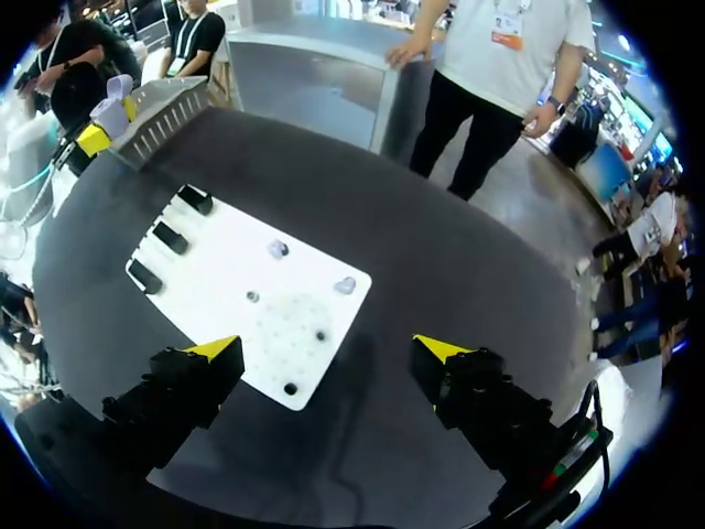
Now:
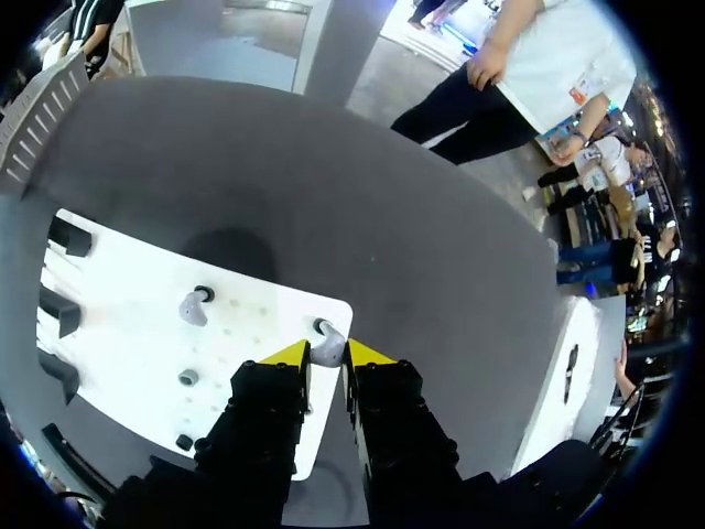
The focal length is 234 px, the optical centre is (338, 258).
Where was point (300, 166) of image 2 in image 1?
[357, 194]
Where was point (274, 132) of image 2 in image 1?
[345, 172]
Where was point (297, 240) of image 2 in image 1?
[347, 235]
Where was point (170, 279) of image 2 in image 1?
[264, 237]
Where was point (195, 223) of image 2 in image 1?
[288, 213]
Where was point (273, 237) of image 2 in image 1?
[333, 230]
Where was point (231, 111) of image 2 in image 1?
[320, 154]
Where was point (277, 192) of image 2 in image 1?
[340, 206]
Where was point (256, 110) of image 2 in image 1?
[335, 156]
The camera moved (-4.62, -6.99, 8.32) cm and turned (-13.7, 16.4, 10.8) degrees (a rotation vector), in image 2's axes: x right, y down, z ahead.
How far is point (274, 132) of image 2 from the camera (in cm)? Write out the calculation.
In image 1: (345, 172)
Lens distortion: too large to triangulate
Estimated depth: about 16.9 cm
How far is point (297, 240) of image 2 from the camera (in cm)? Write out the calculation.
In image 1: (347, 235)
Lens distortion: small
Without the rotation = (347, 235) rotated by (13.7, -16.4, -10.8) degrees = (267, 179)
Shift in y = 179 - 240 = -61 px
Pixels from centre = 179 - 258 = -79 px
Depth = (focal length * move down - pixels from centre * move ahead) / shift = (234 * (-6.99) - (-79) * 8.32) / (-61) = (-1635.66 - (-657.28)) / (-61) = -978.38 / (-61) = 16.0 cm
